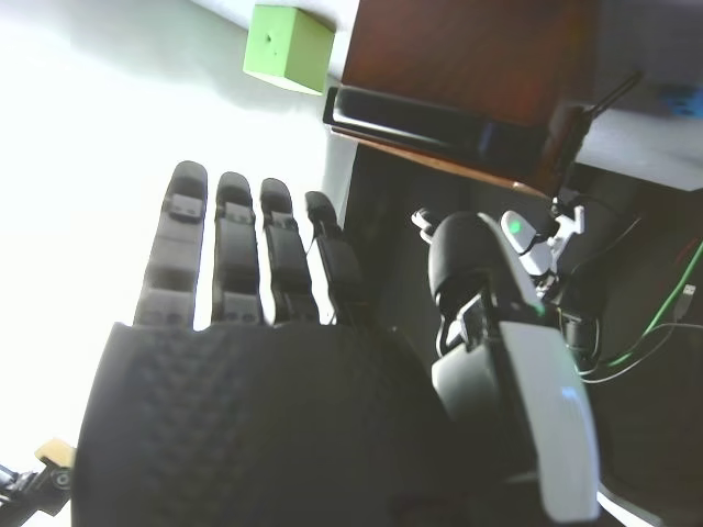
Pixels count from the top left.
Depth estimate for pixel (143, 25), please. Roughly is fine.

roughly 31 cm

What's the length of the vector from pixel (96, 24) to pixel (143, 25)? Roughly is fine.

roughly 4 cm

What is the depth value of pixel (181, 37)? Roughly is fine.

roughly 33 cm

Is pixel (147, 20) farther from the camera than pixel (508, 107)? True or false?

true

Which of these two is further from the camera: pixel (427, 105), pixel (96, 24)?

pixel (96, 24)

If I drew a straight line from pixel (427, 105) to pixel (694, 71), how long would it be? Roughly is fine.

roughly 16 cm

